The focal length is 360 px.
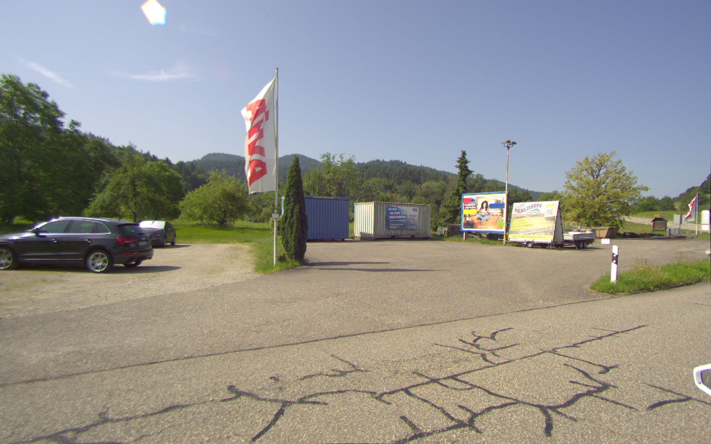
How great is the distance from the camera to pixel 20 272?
1009 centimetres

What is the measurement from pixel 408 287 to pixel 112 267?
9.77 metres

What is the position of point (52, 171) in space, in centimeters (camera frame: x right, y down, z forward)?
(-2481, -419, 2961)

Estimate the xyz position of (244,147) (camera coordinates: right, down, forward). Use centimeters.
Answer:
(-349, -229, 1117)

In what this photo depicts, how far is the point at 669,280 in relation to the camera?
11.0 metres

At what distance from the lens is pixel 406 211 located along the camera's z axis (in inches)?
1131

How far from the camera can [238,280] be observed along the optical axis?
894 centimetres

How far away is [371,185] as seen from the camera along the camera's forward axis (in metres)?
43.4

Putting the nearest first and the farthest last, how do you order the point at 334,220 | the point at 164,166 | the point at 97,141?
the point at 334,220 < the point at 97,141 < the point at 164,166

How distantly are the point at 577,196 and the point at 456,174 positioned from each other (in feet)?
70.5

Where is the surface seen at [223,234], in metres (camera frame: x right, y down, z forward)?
(-12.05, 0.80, 32.52)

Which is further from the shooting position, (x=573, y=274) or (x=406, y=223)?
(x=406, y=223)

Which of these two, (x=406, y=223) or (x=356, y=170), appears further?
(x=356, y=170)

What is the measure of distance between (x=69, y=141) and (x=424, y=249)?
35491mm

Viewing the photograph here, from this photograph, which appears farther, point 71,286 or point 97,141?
point 97,141

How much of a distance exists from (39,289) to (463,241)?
22.6m

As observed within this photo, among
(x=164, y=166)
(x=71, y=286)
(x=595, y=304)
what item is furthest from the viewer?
(x=164, y=166)

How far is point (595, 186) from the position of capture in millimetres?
47334

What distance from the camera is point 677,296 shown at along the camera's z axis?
8396mm

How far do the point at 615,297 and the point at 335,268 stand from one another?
721cm

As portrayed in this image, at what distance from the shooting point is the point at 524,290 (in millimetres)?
8935

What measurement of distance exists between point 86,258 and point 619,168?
187 ft

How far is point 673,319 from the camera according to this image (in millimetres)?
6152
